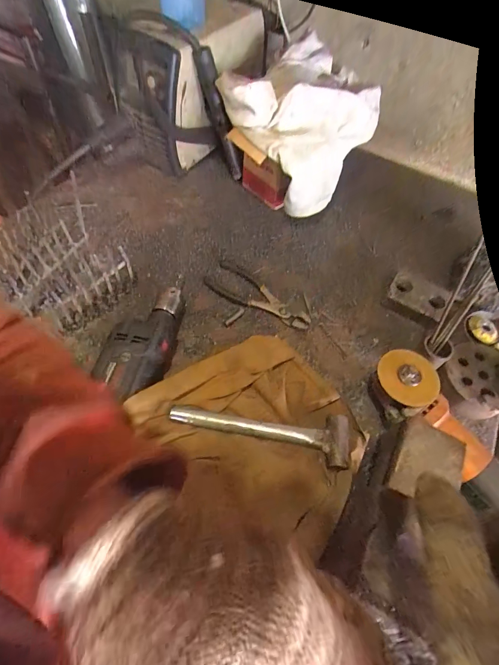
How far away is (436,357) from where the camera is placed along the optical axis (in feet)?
1.557

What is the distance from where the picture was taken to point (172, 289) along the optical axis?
536 millimetres

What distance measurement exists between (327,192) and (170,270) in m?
0.324

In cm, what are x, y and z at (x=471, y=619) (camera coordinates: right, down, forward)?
(9.8, 12.6, 14.9)

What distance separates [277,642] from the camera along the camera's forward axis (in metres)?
0.125

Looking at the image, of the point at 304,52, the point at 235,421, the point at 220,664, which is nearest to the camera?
the point at 220,664

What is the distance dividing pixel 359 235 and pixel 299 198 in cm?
14.6

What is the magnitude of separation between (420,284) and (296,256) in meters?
0.222

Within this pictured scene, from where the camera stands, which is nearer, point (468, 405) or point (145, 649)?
point (145, 649)

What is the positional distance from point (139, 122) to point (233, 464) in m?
0.603

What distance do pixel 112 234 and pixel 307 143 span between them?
0.384m

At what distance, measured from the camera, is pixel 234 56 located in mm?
618

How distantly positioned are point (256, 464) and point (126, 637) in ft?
1.057

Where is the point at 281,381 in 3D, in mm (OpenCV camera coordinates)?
(48, 74, 513)

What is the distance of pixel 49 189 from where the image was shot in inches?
25.64

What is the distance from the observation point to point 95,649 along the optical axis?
0.125 m

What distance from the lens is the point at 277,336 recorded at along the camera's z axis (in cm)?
55.0

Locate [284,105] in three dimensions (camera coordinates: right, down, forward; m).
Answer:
(0.057, -0.370, 0.551)

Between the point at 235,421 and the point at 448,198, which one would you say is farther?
the point at 448,198

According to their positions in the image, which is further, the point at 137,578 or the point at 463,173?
the point at 463,173

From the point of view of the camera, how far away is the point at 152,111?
0.590m

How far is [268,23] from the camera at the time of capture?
2.052 ft

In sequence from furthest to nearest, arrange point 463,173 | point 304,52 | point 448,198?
1. point 463,173
2. point 448,198
3. point 304,52
